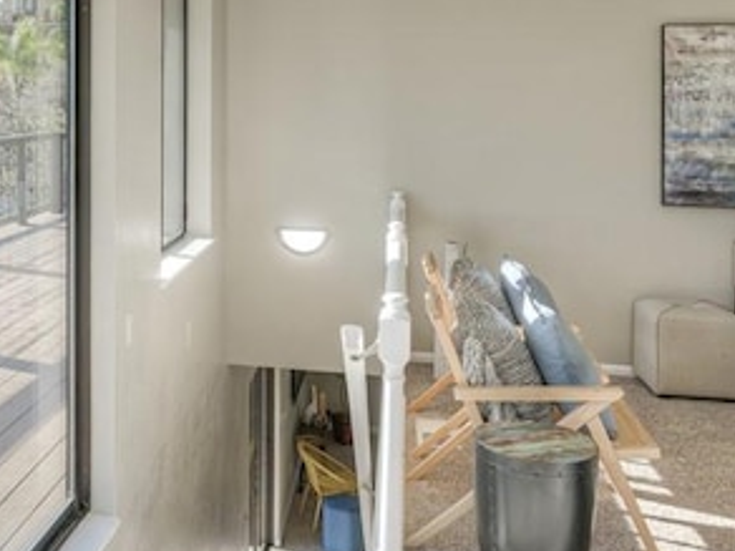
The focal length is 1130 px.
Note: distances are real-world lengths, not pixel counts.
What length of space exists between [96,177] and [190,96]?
7.64 ft

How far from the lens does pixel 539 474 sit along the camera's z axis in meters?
3.29

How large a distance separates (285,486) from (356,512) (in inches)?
35.0

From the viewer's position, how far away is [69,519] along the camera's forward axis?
3.92m

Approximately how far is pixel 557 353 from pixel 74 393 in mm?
1709

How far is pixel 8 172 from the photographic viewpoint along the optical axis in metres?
3.28

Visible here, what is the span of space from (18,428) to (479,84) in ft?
12.9

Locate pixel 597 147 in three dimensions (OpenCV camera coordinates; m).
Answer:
(1.27, -0.71, 6.63)

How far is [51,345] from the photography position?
148 inches

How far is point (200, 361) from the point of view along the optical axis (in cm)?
598

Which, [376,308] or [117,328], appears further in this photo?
[376,308]

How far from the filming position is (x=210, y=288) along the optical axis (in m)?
6.28

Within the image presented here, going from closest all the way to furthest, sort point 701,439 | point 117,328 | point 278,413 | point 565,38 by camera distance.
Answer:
point 117,328
point 701,439
point 565,38
point 278,413

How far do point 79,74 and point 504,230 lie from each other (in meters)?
3.32

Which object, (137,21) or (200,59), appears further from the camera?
(200,59)

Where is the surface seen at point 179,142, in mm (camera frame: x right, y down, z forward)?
(-1027, -729, 6149)

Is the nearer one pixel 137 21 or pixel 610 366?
pixel 137 21

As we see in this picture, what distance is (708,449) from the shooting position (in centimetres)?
534

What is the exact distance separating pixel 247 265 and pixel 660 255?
2359mm

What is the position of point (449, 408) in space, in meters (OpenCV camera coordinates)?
(0.40, 0.67, 5.72)

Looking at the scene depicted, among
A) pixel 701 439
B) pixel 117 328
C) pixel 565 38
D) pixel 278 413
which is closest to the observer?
pixel 117 328

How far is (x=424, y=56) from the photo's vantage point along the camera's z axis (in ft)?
21.8

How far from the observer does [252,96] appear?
6714 millimetres
